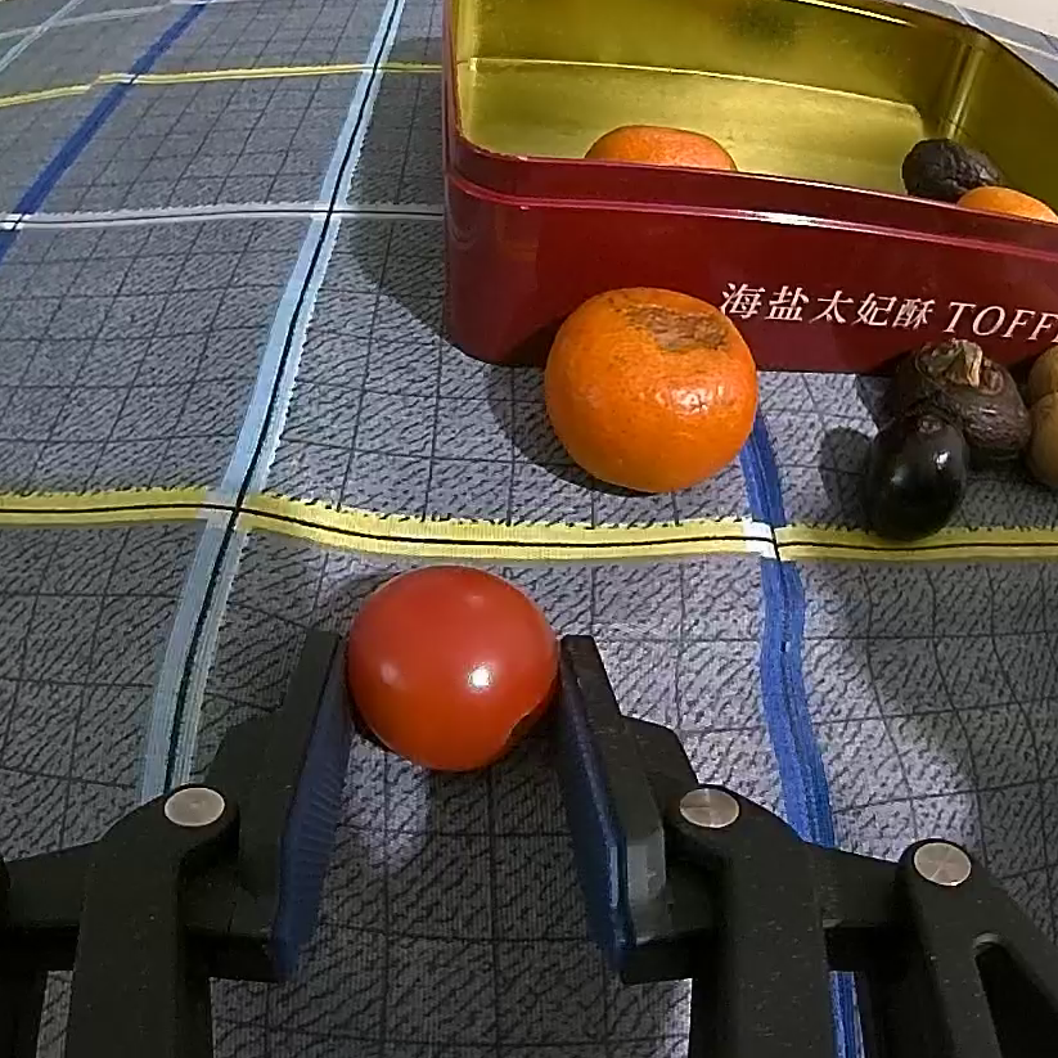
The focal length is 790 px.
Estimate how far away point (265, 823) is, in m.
0.072
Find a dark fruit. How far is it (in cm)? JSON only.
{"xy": [917, 467], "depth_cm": 13.5}
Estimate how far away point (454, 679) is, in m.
0.103
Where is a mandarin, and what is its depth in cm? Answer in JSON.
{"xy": [652, 374], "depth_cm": 13.6}
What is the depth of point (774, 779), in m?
0.115
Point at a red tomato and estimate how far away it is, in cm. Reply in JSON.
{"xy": [453, 652], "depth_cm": 10.4}
